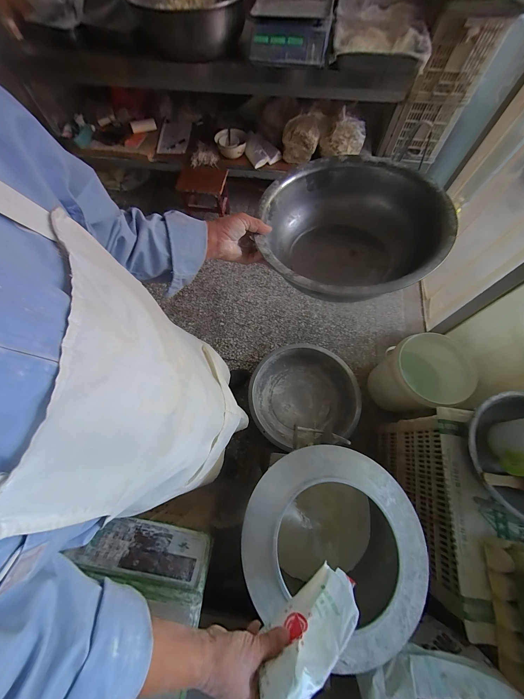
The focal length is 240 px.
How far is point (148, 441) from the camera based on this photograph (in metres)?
0.241

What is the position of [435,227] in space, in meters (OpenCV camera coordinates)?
(0.302, -0.210, 0.419)

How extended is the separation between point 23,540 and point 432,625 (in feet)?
3.192

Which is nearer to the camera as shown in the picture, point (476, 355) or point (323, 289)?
point (323, 289)

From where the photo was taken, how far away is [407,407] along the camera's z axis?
3.947 ft

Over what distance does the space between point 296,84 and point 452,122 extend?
3.010 feet

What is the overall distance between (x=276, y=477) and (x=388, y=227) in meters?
0.572

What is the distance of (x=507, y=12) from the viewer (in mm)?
654

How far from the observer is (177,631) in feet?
0.978

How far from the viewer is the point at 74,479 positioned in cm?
16.8

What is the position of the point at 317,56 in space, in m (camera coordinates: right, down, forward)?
(0.221, -1.160, 0.966)

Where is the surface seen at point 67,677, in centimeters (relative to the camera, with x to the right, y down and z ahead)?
(-18.4, 30.9, 21.9)

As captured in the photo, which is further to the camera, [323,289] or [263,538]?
[263,538]

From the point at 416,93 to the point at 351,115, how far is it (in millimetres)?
317

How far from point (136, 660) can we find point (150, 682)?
34 millimetres

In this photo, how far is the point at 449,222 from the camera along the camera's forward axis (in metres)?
0.394

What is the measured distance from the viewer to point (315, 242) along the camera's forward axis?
562 millimetres

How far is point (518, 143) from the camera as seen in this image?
1.216 m

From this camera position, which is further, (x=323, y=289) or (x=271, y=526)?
(x=271, y=526)

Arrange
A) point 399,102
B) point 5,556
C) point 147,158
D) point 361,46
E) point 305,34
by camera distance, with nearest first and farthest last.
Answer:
point 5,556 < point 305,34 < point 361,46 < point 399,102 < point 147,158

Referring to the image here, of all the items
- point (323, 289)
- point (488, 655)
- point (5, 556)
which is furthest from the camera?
point (488, 655)

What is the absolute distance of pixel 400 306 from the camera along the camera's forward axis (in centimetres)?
149.6

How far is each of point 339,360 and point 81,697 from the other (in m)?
1.196
